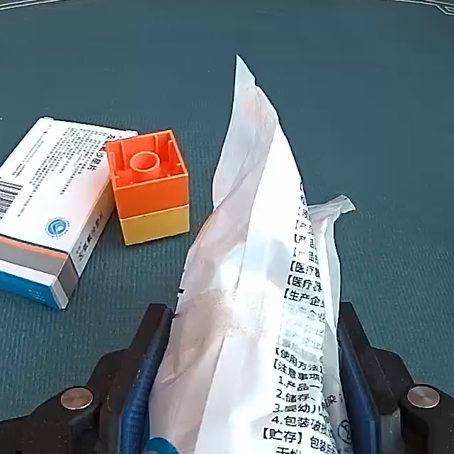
- Which way should the gripper drift, right or left, to steer clear of the orange-on-yellow brick located at (149, 185)?
= right
- Sweeping your eyes across from the right edge, would the orange-on-yellow brick located at (149, 185) be seen after or before the midpoint?
= after
